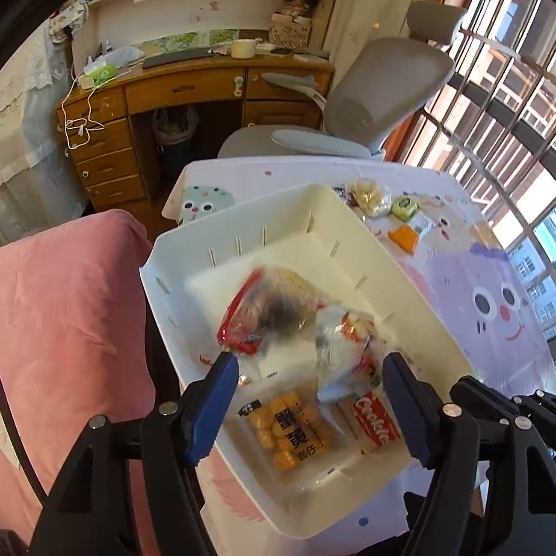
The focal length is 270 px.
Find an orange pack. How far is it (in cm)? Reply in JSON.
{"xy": [405, 237], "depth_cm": 41.2}
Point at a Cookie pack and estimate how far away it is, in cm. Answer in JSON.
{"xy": [372, 418], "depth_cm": 24.2}
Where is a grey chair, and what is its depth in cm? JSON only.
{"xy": [372, 98], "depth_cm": 62.6}
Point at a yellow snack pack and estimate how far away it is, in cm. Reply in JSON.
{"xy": [291, 427], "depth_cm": 22.2}
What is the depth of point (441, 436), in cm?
6.9
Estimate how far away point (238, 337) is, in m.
0.274
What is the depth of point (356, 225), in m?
0.310
